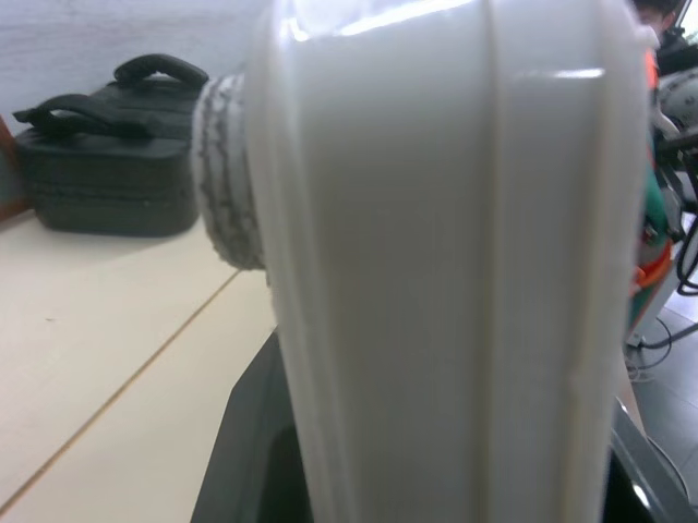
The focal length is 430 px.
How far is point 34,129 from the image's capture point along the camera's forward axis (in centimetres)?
52.4

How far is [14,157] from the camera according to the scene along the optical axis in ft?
1.66

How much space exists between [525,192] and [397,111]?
0.061 ft

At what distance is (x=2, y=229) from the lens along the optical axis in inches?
20.07

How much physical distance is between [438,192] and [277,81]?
0.02m

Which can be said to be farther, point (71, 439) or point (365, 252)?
point (71, 439)

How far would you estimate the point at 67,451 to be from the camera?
306mm

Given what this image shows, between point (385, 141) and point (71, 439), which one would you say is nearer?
point (385, 141)

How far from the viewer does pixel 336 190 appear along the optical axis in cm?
5.3

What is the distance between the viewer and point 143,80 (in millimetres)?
677

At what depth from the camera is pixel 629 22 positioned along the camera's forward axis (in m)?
0.05

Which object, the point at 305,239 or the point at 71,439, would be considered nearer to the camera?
the point at 305,239

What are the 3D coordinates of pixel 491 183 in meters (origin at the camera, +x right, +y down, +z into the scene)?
(0.018, -0.010, 0.053)

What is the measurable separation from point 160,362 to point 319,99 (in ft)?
1.24

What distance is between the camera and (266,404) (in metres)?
0.07

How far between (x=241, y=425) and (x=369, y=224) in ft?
0.12

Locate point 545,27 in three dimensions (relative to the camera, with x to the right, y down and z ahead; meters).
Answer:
(0.024, -0.029, 0.051)
